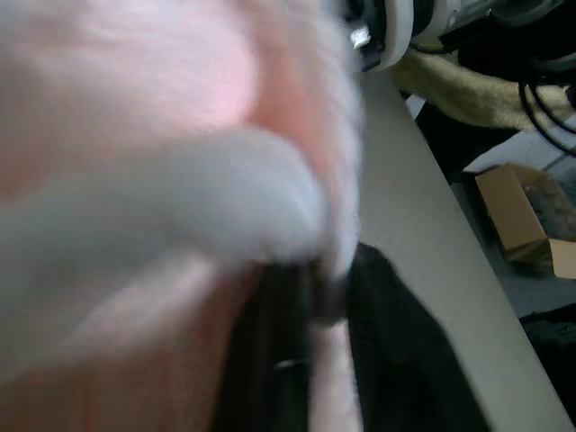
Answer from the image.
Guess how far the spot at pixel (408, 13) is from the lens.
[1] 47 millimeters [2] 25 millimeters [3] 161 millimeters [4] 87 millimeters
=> 3
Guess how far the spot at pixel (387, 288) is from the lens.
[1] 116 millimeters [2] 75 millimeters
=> 2
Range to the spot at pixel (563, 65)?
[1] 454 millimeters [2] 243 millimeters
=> 2
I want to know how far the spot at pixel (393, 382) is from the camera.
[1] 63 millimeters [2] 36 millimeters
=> 1
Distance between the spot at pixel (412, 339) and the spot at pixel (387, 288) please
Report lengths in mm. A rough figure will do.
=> 12 millimeters
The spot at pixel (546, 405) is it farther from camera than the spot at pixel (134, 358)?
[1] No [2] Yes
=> 2
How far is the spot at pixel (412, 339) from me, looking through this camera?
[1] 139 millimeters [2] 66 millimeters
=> 2
